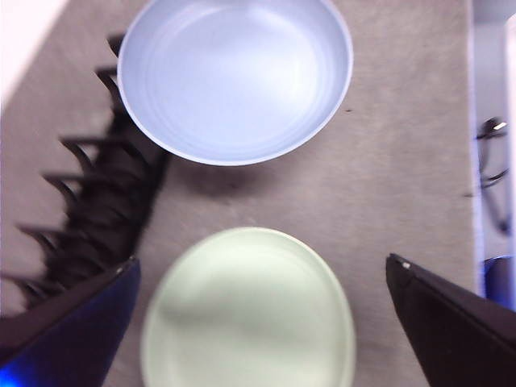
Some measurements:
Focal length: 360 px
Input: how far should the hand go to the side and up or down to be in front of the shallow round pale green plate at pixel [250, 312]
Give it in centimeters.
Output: About 1.3cm left and 15.9cm down.
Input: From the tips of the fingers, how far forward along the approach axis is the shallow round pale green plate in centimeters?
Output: Something like 17.6cm.
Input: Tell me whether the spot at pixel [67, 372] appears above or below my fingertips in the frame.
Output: The spot at pixel [67, 372] appears below the fingertips in the frame.
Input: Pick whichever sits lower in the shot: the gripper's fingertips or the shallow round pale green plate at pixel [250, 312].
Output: The shallow round pale green plate at pixel [250, 312] is lower in the shot.
